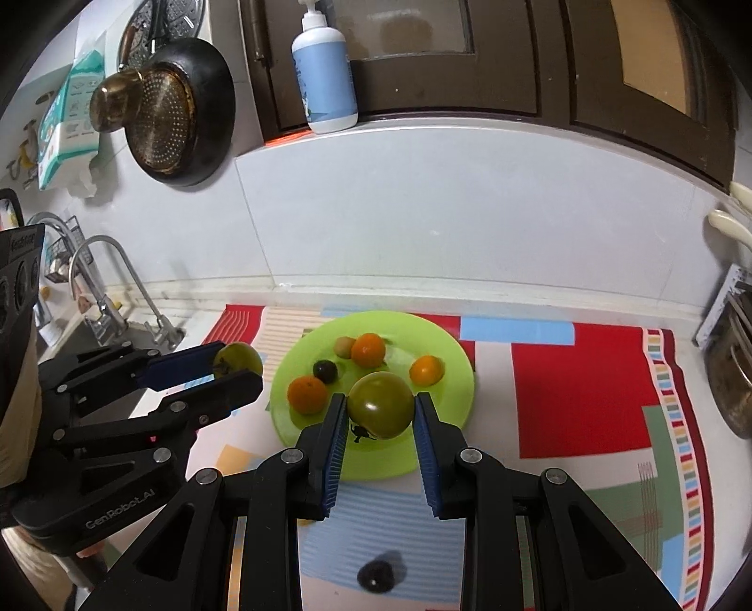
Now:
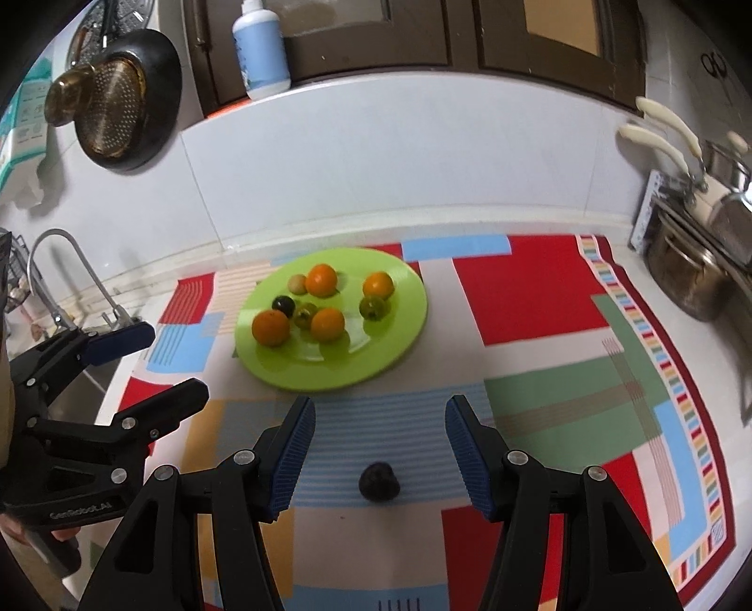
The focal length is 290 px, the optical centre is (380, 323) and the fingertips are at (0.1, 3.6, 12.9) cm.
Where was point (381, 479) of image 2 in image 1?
[381, 572]
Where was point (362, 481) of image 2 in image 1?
[362, 572]
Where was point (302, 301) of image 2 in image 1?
[346, 365]
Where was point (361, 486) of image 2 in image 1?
[359, 576]
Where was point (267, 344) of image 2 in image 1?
[301, 412]
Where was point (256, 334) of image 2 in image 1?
[291, 400]
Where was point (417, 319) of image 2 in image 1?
[459, 416]
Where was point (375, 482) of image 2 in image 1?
[374, 574]
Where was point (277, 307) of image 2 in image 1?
[317, 373]
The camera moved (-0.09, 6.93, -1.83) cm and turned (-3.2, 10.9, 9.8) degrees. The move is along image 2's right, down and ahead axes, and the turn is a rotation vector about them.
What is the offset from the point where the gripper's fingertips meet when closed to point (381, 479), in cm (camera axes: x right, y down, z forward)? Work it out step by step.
Same point in image 1: (381, 572)
Lens distortion: too large to triangulate
Estimated depth ≈ 17.7 cm
Right of the camera ≈ 0.1 cm
Down from the camera ≈ 10.6 cm
From the fingertips = (right, down, depth) - fingertips = (0.1, 10.6, 17.7) - (0.1, 3.6, 12.9) = (0.0, 7.0, 4.8) cm
Between the fingers? no
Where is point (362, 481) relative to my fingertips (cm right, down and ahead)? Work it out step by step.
Same point in image 1: (362, 572)
Lens distortion: too large to triangulate
Estimated depth ≈ 18.2 cm
Right of the camera ≈ -1.3 cm
Down from the camera ≈ 11.1 cm
From the fingertips = (right, down, depth) - fingertips = (-1.3, 11.1, 18.2) - (0.1, 3.6, 12.9) = (-1.4, 7.5, 5.3) cm
Between the fingers? no
